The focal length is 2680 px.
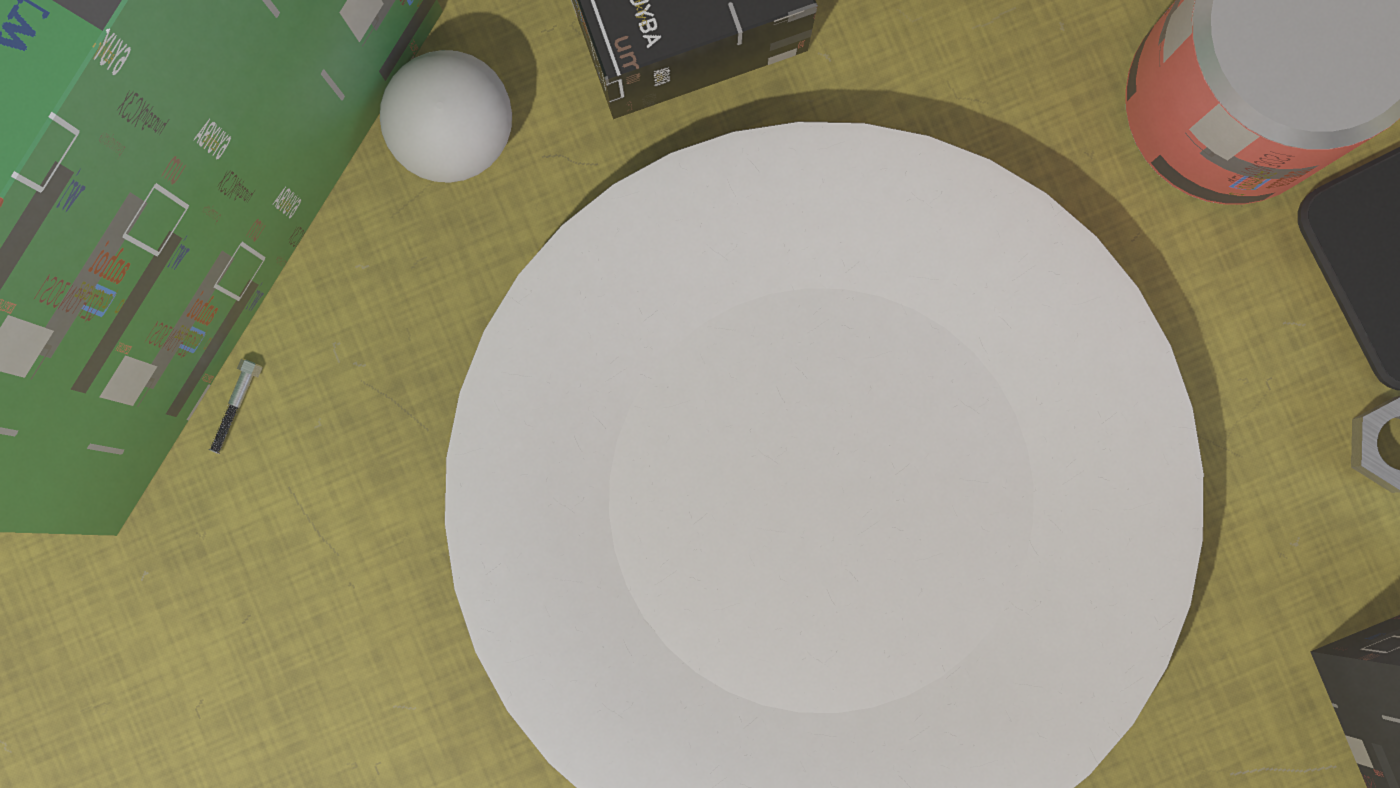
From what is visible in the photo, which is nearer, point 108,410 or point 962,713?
point 108,410

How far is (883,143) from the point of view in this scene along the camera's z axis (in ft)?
2.651

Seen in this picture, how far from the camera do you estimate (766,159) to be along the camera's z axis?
0.810 meters

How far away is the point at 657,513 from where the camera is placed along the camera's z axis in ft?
2.690

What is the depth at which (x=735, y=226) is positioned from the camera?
817 millimetres

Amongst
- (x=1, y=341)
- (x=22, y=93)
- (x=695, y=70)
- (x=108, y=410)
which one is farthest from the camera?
(x=695, y=70)

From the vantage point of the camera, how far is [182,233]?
68.6cm

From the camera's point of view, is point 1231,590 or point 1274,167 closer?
point 1274,167

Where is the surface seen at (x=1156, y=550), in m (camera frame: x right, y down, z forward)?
(0.137, 0.047, 0.804)

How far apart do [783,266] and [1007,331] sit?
0.071 meters

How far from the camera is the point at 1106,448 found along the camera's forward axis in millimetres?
813

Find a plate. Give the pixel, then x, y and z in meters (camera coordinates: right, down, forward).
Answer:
(824, 477), at (0.038, 0.026, 0.821)

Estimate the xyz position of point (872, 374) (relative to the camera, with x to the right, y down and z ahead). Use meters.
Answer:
(0.053, -0.006, 0.823)

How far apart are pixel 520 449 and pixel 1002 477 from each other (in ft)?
0.485

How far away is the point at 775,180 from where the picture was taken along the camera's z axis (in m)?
0.813

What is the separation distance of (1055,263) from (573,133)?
0.154 meters

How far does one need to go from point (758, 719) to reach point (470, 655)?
0.090 meters

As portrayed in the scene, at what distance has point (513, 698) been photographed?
0.797 metres
